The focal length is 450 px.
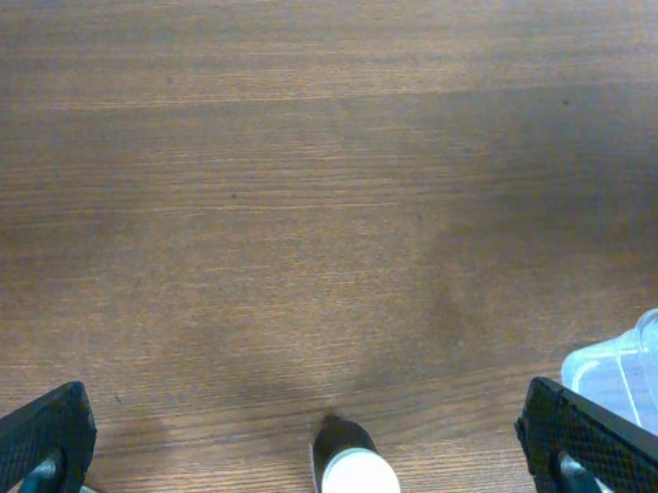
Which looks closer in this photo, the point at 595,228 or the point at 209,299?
the point at 209,299

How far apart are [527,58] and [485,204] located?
6.45 inches

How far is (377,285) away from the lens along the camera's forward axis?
324 millimetres

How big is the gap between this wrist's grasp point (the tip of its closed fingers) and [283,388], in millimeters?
208

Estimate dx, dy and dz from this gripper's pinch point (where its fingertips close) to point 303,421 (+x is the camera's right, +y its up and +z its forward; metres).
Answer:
(-0.012, -0.079, 0.191)

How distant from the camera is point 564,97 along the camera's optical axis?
399mm

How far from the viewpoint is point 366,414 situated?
0.290 metres

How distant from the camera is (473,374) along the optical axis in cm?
30.4

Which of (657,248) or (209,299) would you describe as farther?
(657,248)

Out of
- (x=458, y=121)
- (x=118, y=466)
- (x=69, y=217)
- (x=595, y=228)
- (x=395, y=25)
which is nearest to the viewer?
(x=118, y=466)

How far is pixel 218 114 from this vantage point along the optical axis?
37.3 cm

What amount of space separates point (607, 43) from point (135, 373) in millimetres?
499

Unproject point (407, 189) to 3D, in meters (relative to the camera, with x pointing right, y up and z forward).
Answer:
(0.062, 0.045, 0.355)

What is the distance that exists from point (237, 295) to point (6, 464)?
0.815 ft

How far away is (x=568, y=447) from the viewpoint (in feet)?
0.264

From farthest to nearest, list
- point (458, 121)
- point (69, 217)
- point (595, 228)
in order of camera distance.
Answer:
1. point (458, 121)
2. point (595, 228)
3. point (69, 217)

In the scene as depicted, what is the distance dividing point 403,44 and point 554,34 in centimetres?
14.6

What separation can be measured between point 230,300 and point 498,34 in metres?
0.348

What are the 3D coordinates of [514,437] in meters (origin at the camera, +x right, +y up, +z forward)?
(0.120, -0.124, 0.290)

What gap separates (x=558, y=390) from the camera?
86mm

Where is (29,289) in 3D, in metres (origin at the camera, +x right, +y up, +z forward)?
(-0.214, -0.031, 0.307)

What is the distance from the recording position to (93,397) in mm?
283

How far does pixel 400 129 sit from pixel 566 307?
0.187 meters

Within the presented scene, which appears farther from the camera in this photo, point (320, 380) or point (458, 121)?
point (458, 121)

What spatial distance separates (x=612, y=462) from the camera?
2.75 inches

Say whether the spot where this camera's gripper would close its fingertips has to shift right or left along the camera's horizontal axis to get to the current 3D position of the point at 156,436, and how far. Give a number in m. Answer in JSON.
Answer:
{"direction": "left", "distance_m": 0.105}

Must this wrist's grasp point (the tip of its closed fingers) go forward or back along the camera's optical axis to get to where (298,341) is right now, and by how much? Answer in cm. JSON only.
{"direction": "forward", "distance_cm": 21.0}
